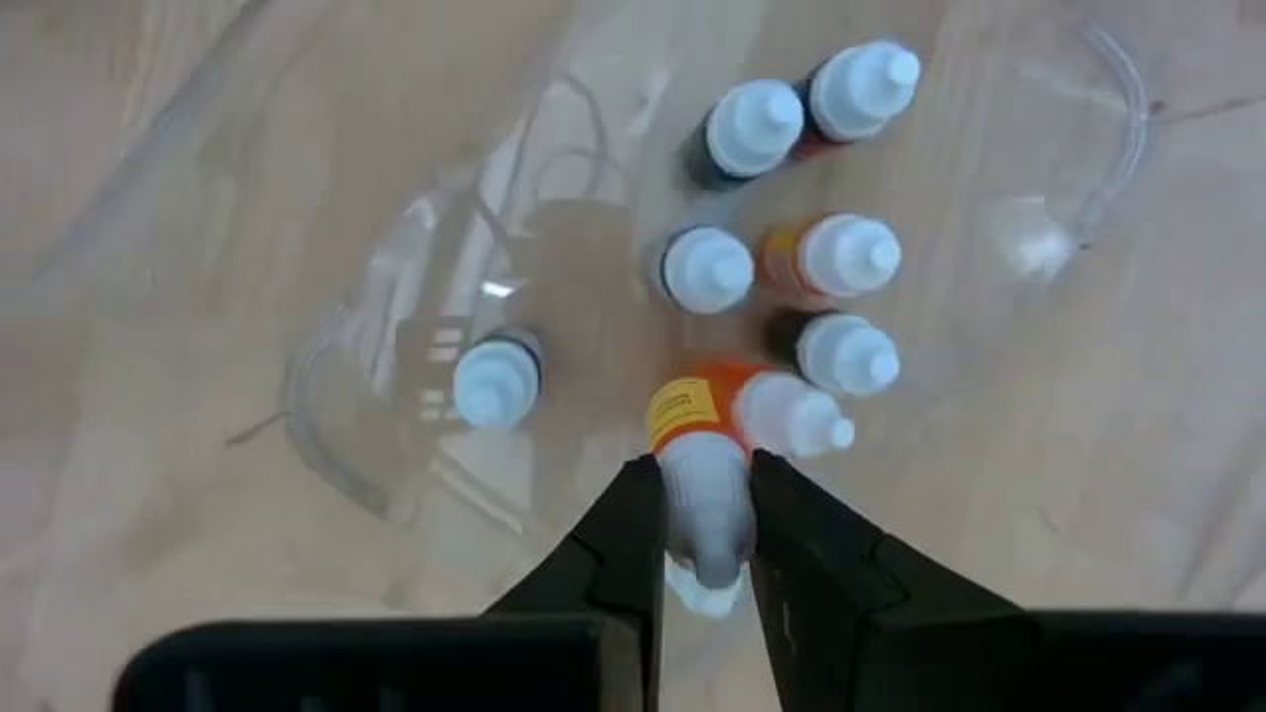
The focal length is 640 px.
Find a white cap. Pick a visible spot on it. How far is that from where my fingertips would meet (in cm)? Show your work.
Where the fingertips would meet: at (697, 474), depth ≈ 11.0 cm
White cap: at (758, 115), depth ≈ 12.2 cm
Forward = object depth - fingertip depth = 12.2 - 11.0 = 1.2 cm
Right of the fingertips ≈ 1.3 cm
Down from the fingertips ≈ -6.6 cm
Straight-line distance = √(forward² + right² + down²) = √(1.2² + 1.3² + (-6.6)²) = 6.8 cm
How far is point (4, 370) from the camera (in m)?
0.153
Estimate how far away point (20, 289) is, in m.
0.151
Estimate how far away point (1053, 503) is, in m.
0.193
